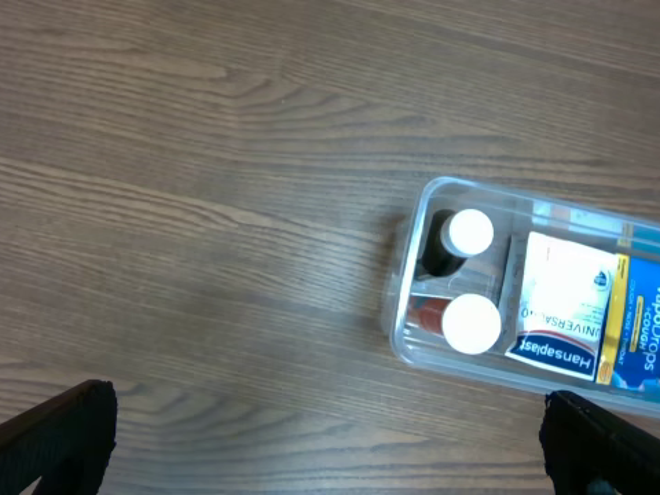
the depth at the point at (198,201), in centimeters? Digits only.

38.6

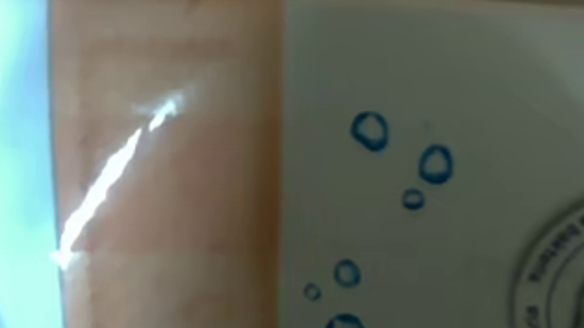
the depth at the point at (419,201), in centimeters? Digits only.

5.1

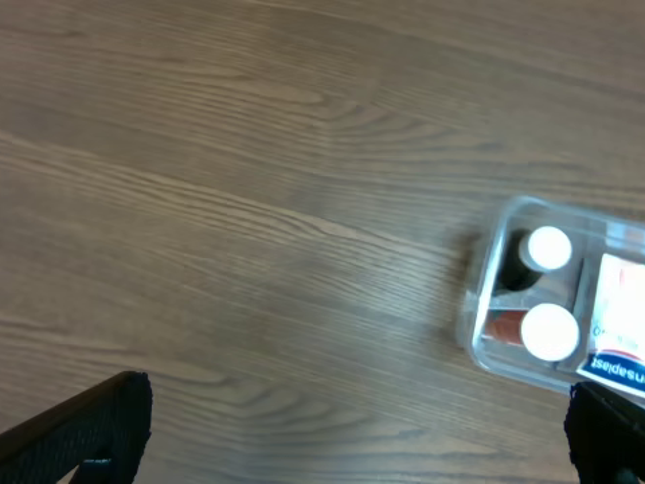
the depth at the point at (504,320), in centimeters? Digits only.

30.4

